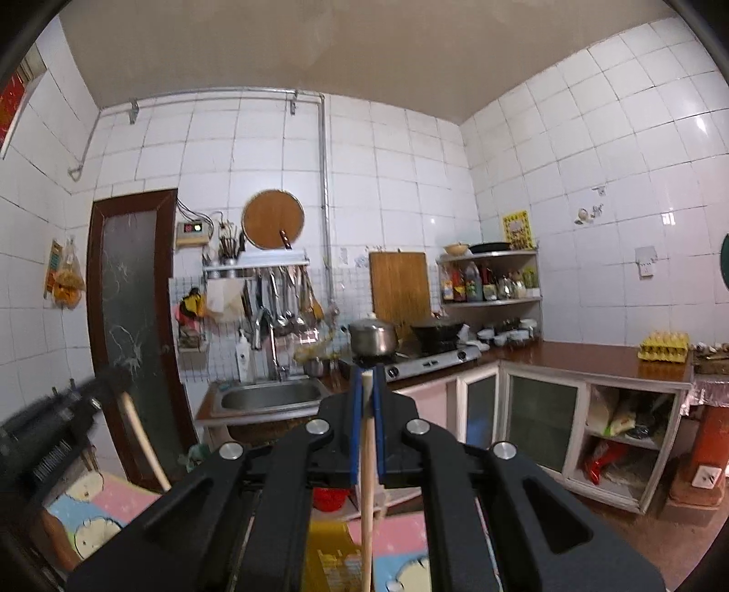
I want to know how far the spot at [486, 202] is from the spot at [539, 100]. Report lengths in feet. Reply in plain English.
=> 3.3 ft or so.
please estimate depth for the spot at [167, 144]
Report lengths in feet. Reply in plain English.
=> 4.1 ft from the camera.
Compute the depth difference, the spot at [486, 202] minus the spot at [578, 278]. Report lengths in feet. Reply in plain English.
=> by 2.2 ft
What depth would a depth sensor at the camera report for the spot at [377, 143]? Report lengths in feet. Reply in plain English.
=> I'd say 6.1 ft.
Camera-to-spot at [522, 247] range? Report lengths in feet. Reply in plain English.
=> Approximately 6.0 ft.
What's the depth to the spot at [319, 89]? Report lengths in feet. Reply in plain English.
=> 5.3 ft or so.
Give me the range from the camera to the spot at [539, 100]. Report lengths in feet. Reply in plain English.
=> Approximately 4.5 ft.
For the log: distance between the spot at [377, 143] and the spot at [578, 278]? Report lengths in feet. Reply in plain English.
=> Around 5.6 ft, point to point.
